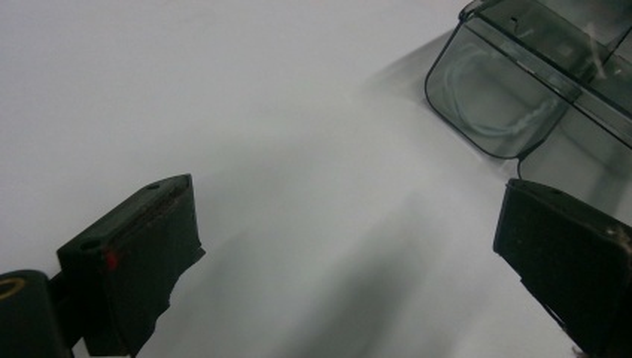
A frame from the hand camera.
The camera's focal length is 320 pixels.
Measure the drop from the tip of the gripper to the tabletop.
Approximately 0.7 in.
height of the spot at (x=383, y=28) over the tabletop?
Approximately 0.0 in.
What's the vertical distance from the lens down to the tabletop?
Approximately 4.5 in.
